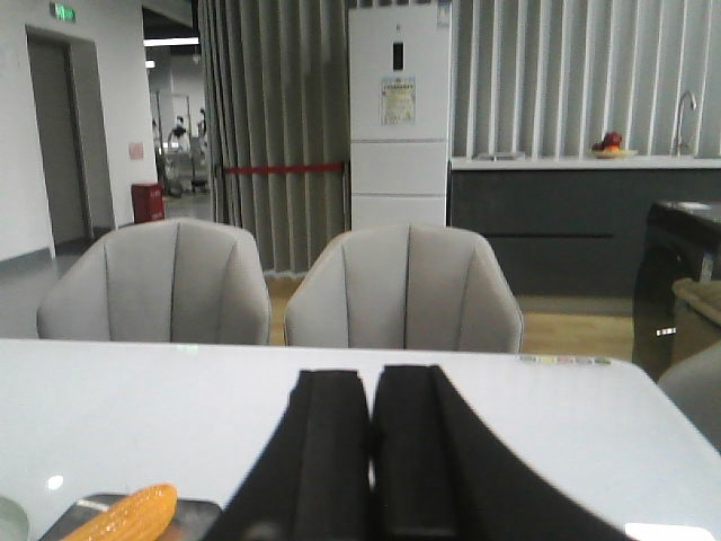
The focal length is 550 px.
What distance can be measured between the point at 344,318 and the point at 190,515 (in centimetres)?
74.0

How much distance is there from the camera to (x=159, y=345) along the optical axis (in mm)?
966

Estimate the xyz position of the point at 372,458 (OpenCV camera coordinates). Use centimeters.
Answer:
(0.2, 3.2, 9.0)

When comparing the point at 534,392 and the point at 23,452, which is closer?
the point at 23,452

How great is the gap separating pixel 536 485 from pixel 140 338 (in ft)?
4.236

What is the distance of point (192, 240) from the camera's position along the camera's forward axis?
4.173 ft

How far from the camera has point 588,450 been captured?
0.639 meters

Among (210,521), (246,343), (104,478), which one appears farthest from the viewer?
(246,343)

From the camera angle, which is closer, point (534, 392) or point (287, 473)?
point (287, 473)

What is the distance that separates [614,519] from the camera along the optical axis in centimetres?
52.8

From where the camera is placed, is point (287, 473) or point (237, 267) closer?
point (287, 473)

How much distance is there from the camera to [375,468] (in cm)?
8.7

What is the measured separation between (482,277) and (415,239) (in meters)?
0.185

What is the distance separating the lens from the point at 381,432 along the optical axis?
0.095 meters

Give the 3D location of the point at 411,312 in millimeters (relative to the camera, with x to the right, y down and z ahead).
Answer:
(120, 121, 1215)

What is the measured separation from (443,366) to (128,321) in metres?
0.750

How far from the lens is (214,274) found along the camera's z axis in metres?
1.233

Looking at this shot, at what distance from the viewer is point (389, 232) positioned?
1.249 meters

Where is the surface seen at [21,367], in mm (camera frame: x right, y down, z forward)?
(-529, 174, 884)

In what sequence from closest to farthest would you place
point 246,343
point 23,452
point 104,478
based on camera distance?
point 104,478
point 23,452
point 246,343

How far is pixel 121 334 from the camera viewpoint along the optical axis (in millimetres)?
1240

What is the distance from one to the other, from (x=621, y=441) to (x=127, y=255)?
104.2cm

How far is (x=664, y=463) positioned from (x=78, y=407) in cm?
72.7
